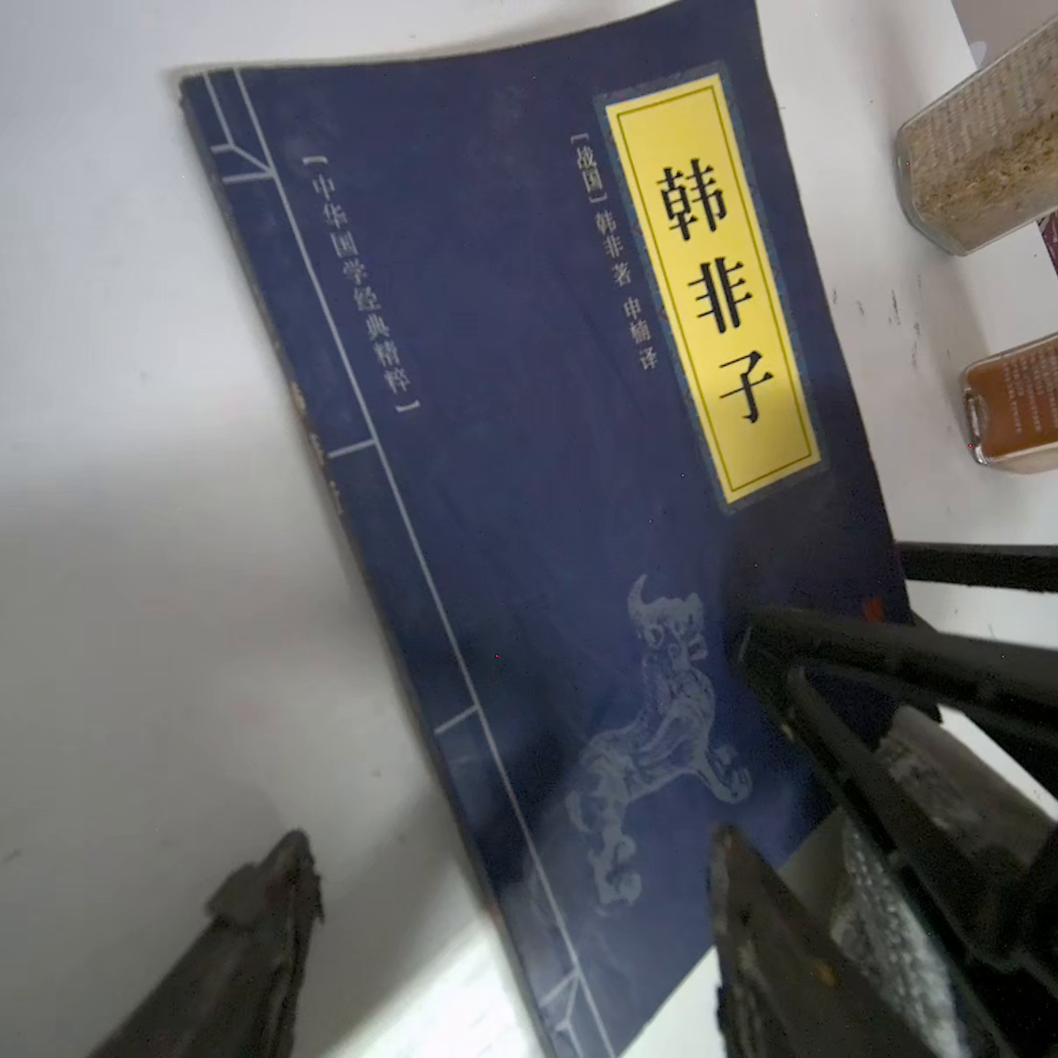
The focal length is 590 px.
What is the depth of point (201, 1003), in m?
0.064
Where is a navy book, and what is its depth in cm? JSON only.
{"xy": [521, 226], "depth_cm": 12.9}
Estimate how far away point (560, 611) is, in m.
0.124
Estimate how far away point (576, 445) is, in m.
0.129
